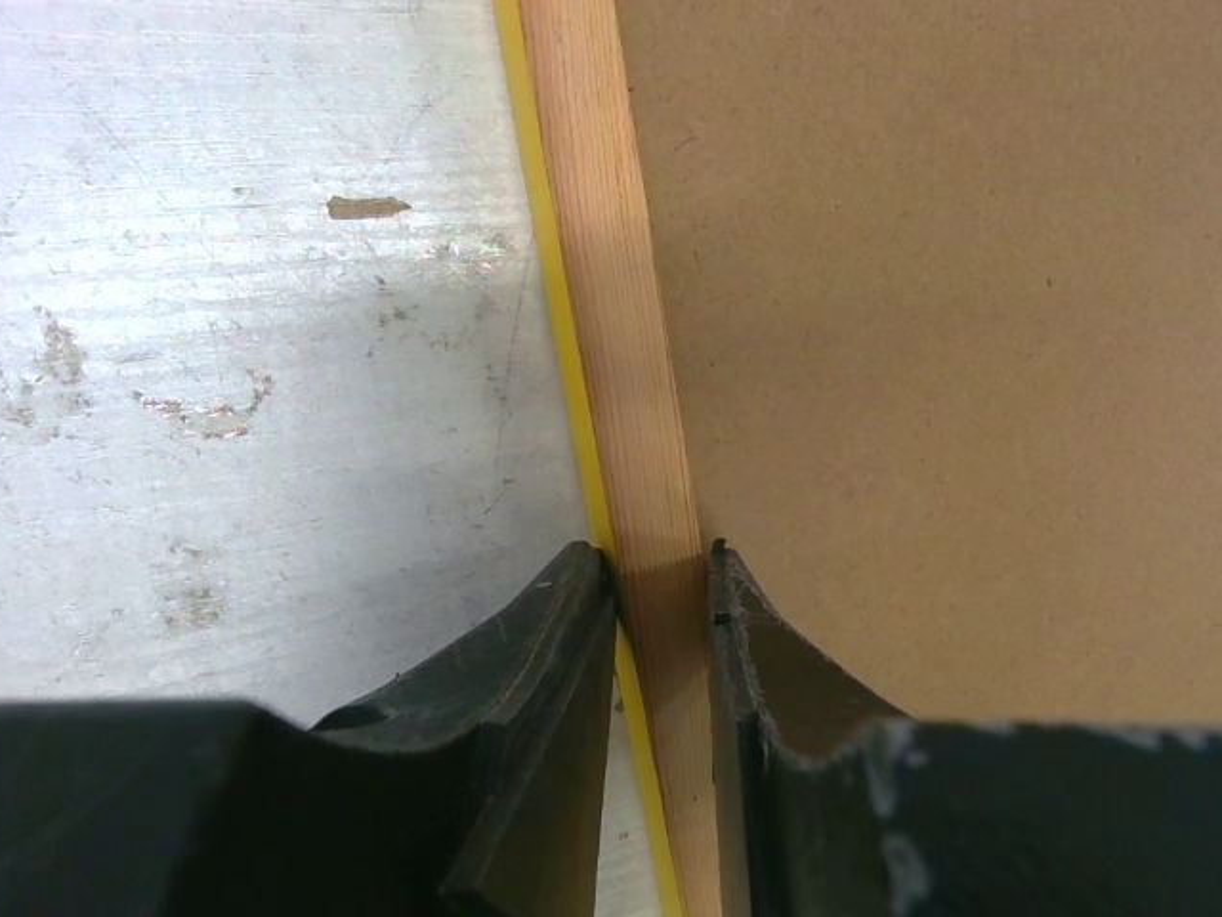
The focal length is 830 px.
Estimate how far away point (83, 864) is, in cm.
3.0
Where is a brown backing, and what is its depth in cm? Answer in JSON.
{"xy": [1079, 239], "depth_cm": 17.7}
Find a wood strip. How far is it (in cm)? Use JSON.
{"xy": [573, 42], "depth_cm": 13.1}
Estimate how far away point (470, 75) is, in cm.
13.7
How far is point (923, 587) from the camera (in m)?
0.175
